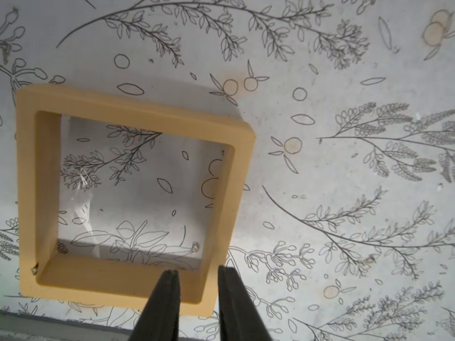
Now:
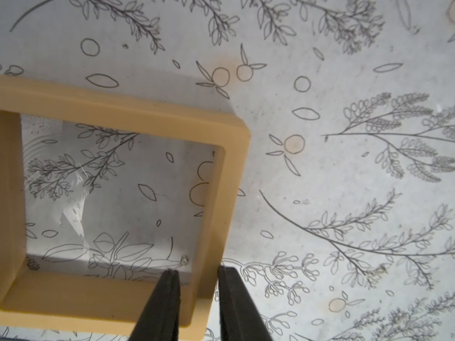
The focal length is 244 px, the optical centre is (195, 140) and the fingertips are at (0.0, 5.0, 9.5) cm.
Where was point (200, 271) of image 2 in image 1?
[209, 257]
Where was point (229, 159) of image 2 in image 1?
[237, 158]
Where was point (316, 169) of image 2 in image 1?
[312, 167]
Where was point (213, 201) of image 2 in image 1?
[222, 195]
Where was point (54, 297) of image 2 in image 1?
[82, 276]
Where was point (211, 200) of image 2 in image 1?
[221, 194]
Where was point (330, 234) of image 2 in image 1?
[324, 226]
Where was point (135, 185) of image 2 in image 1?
[155, 179]
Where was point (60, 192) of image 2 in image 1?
[90, 184]
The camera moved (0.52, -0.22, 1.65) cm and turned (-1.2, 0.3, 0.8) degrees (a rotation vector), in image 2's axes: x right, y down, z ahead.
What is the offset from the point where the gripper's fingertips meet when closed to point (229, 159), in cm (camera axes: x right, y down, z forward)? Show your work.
In image 1: (237, 158)
Lens distortion: small
Without the rotation = (237, 158) rotated by (1.2, -0.3, -0.8) degrees = (236, 152)
Shift in x = 236 - 229 = 7 px, too small to triangulate
Depth: about 8.1 cm
Right of the camera = (x - centre x) * depth / focal length = (229 - 195) * 8.1 / 244 = 1.1 cm
Down from the camera = (y - centre y) * depth / focal length = (159 - 140) * 8.1 / 244 = 0.6 cm
From the fingertips = (right, down, depth) - fingertips = (1.1, 0.6, 8.1) - (0.0, 5.0, 9.5) = (1.1, -4.4, -1.4) cm
Between the fingers? no
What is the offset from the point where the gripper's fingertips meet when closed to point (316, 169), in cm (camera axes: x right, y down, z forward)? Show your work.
In image 1: (312, 167)
Lens distortion: small
Without the rotation = (312, 167) rotated by (1.2, -0.3, -0.8) degrees = (311, 160)
Shift in y = 160 - 169 = -9 px, too small to triangulate
Depth: about 10.5 cm
Right of the camera = (x - centre x) * depth / focal length = (316 - 195) * 10.5 / 244 = 5.2 cm
Down from the camera = (y - centre y) * depth / focal length = (169 - 140) * 10.5 / 244 = 1.2 cm
From the fingertips = (right, down, depth) - fingertips = (5.2, 1.2, 10.5) - (0.0, 5.0, 9.5) = (5.2, -3.8, 1.0) cm
Between the fingers? no
